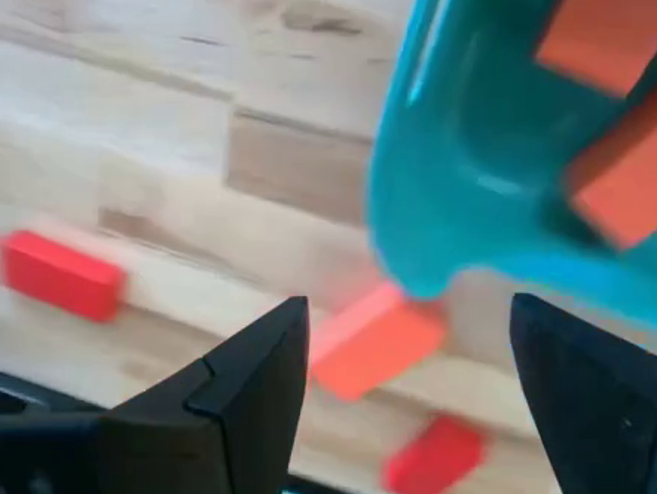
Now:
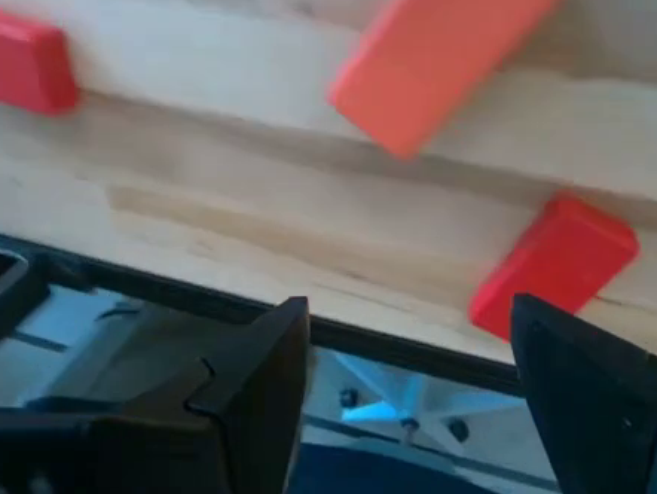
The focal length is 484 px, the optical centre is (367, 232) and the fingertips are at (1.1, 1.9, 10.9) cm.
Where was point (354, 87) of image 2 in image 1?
[328, 361]
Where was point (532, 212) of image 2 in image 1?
[422, 423]
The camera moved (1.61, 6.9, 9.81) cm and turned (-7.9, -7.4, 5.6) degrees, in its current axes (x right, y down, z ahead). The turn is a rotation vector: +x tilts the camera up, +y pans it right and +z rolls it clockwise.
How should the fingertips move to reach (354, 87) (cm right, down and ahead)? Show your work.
Same point in image 1: (328, 361)
Lens distortion: small
With the camera's turn undone = (328, 361) rotated by (7.9, 7.4, -5.6) degrees = (400, 292)
Shift in y = 292 - 87 = 205 px
Pixels from centre = 292 - 232 = 60 px
Depth = (focal length * move down - pixels from centre * move ahead) / shift = (484 * 6.9 - 60 * 9.81) / 205 = (3339.6 - 588.6) / 205 = 2751 / 205 = 13.4 cm
Right of the camera = (x - centre x) * depth / focal length = (354 - 367) * 13.4 / 484 = -0.4 cm
Down from the camera = (y - centre y) * depth / focal length = (87 - 232) * 13.4 / 484 = -4.0 cm
From the fingertips = (right, down, depth) - fingertips = (-0.4, -4.0, 13.4) - (1.1, 1.9, 10.9) = (-1.5, -5.9, 2.5) cm
Between the fingers? no
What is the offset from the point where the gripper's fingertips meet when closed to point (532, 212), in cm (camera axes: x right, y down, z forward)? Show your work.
Same point in image 1: (422, 423)
Lens distortion: small
With the camera's turn undone = (422, 423) rotated by (7.9, 7.4, -5.6) degrees = (498, 344)
Shift in y = 344 - 212 = 132 px
Pixels from centre = 344 - 232 = 112 px
Depth = (focal length * move down - pixels from centre * move ahead) / shift = (484 * 6.9 - 112 * 9.81) / 132 = (3339.6 - 1098.72) / 132 = 2240.88 / 132 = 17.0 cm
Right of the camera = (x - centre x) * depth / focal length = (532 - 367) * 17.0 / 484 = 5.8 cm
Down from the camera = (y - centre y) * depth / focal length = (212 - 232) * 17.0 / 484 = -0.7 cm
From the fingertips = (right, down, depth) - fingertips = (5.8, -0.7, 17.0) - (1.1, 1.9, 10.9) = (4.7, -2.6, 6.1) cm
Between the fingers? no
